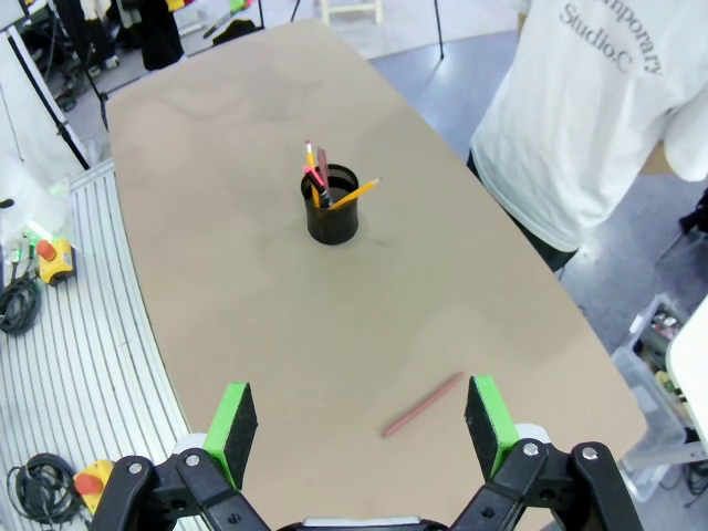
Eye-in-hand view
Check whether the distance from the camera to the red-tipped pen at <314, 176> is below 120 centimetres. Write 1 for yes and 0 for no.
1

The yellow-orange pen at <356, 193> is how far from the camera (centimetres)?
roughly 53.5 centimetres

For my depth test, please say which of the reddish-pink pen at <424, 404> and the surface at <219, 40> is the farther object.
the surface at <219, 40>

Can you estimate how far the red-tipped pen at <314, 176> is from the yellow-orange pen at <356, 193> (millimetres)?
roughly 68 millimetres

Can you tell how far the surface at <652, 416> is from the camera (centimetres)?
roughly 128.8 centimetres

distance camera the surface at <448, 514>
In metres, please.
roughly 0.456 metres

